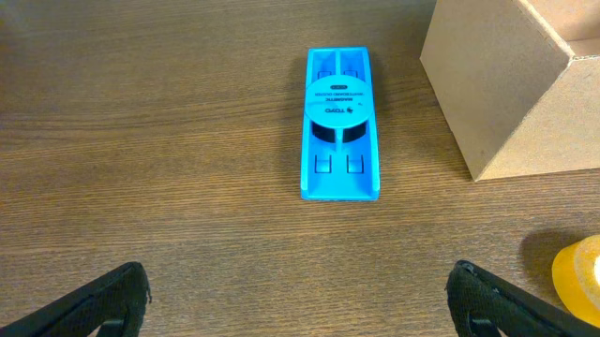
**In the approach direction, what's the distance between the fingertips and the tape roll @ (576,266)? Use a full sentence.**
For the fingertips to be even with the tape roll @ (576,266), the arm must advance 5.2 cm.

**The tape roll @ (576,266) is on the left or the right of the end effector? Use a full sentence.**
To bring the tool in line with the tape roll @ (576,266), nudge it right.

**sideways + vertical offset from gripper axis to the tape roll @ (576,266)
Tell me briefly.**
You'd move 14.8 cm to the right and 4.5 cm down.

